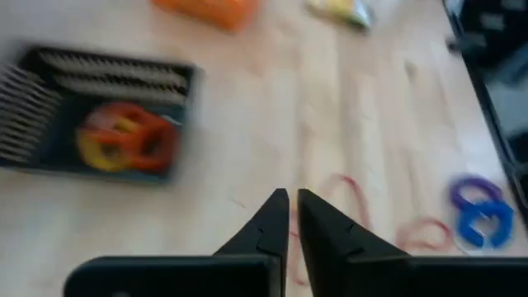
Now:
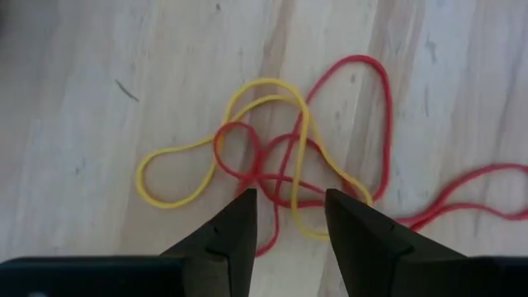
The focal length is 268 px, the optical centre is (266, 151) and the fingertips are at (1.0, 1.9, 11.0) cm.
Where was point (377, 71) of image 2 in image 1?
[351, 185]
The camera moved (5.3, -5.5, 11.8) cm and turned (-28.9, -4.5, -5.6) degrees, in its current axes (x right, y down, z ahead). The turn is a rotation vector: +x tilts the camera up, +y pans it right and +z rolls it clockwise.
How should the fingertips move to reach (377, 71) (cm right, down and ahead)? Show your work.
In image 1: (351, 185)
Lens distortion: small, but the point shifts too little to triangulate reliably
Depth ≈ 13.6 cm
Right of the camera = (x - centre x) · depth / focal length = (377 - 266) · 13.6 / 268 = 5.6 cm
Down from the camera = (y - centre y) · depth / focal length = (71 - 151) · 13.6 / 268 = -4.1 cm
Offset = (right, down, depth) - fingertips = (5.6, -4.1, 13.6) - (1.0, 1.9, 11.0) = (4.6, -6.0, 2.6) cm
Between the fingers? no
